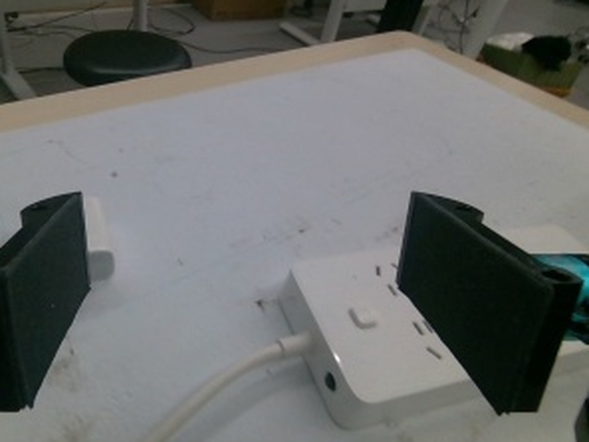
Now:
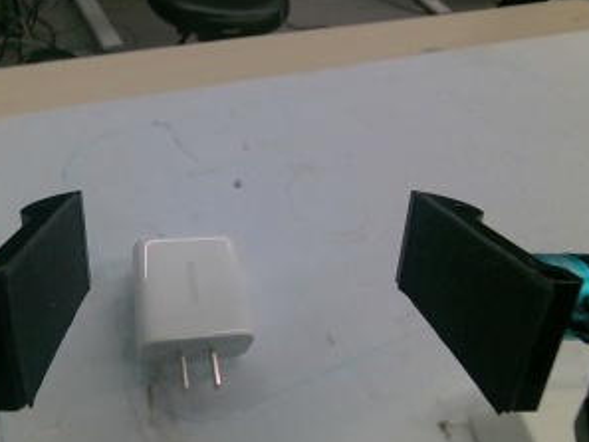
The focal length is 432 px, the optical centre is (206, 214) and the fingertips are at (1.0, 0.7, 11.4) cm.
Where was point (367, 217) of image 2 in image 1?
[213, 185]
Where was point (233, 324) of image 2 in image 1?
[95, 245]
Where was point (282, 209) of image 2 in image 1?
[148, 187]
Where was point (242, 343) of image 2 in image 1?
[106, 262]
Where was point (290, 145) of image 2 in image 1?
[156, 146]
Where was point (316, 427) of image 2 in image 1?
[167, 313]
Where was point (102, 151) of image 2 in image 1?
[7, 163]
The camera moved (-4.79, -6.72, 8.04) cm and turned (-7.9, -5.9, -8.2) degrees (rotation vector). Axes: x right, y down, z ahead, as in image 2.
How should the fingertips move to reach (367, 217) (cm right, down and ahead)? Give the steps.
Same point in image 1: (213, 185)
Lens distortion: small
With the camera's turn undone = (213, 185) rotated by (7.9, 5.9, 8.2) degrees = (267, 128)
Parallax in x = 267 - 367 = -100 px
Pixels from centre = 267 - 206 = 61 px
Depth = (focal length * move right - pixels from centre * move ahead) / parallax = (432 * (-4.79) - 61 * 8.04) / (-100) = (-2069.28 - 490.44) / (-100) = -2559.72 / (-100) = 25.6 cm
Right of the camera = (x - centre x) * depth / focal length = (367 - 206) * 25.6 / 432 = 9.5 cm
Down from the camera = (y - centre y) * depth / focal length = (217 - 214) * 25.6 / 432 = 0.2 cm
Offset = (right, down, depth) - fingertips = (9.5, 0.2, 25.6) - (1.0, 0.7, 11.4) = (8.5, -0.5, 14.2) cm
Between the fingers? no
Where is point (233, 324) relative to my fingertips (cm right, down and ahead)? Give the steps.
Same point in image 1: (95, 245)
Lens distortion: small
With the camera's turn undone = (95, 245) rotated by (7.9, 5.9, 8.2) degrees = (142, 173)
Parallax in y = 173 - 324 = -151 px
Pixels from centre = 173 - 214 = -41 px
Depth = (focal length * move down - pixels from centre * move ahead) / parallax = (432 * (-6.72) - (-41) * 8.04) / (-151) = (-2903.04 - (-329.64)) / (-151) = -2573.4 / (-151) = 17.0 cm
Right of the camera = (x - centre x) * depth / focal length = (233 - 206) * 17.0 / 432 = 1.1 cm
Down from the camera = (y - centre y) * depth / focal length = (324 - 214) * 17.0 / 432 = 4.3 cm
Offset = (right, down, depth) - fingertips = (1.1, 4.3, 17.0) - (1.0, 0.7, 11.4) = (0.1, 3.6, 5.6) cm
Between the fingers? no
